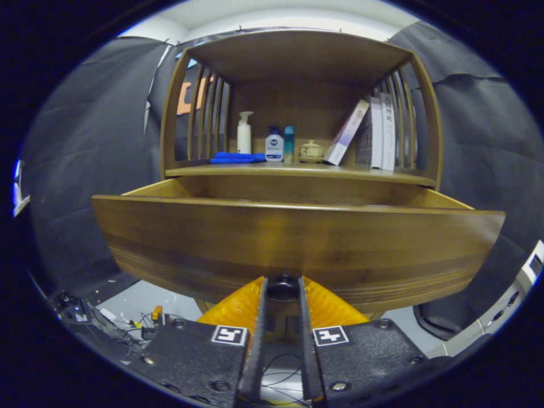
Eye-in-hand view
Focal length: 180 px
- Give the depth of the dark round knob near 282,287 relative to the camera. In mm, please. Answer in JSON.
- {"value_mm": 120}
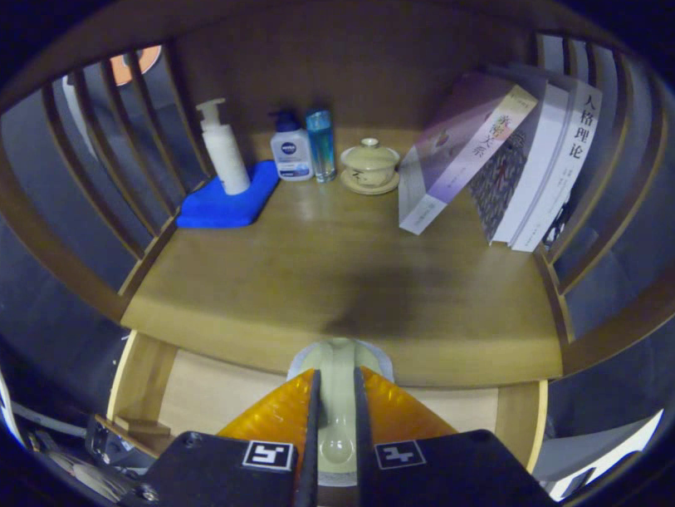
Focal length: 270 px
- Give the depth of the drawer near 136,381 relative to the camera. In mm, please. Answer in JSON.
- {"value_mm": 229}
